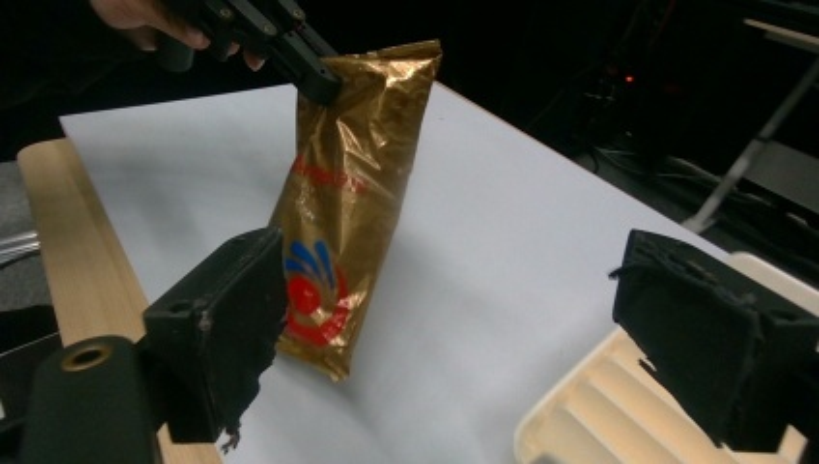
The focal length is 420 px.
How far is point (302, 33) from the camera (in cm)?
24.5
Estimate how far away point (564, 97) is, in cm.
167.5
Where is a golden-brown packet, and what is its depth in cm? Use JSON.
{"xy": [337, 211], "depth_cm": 23.5}
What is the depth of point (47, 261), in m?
0.337
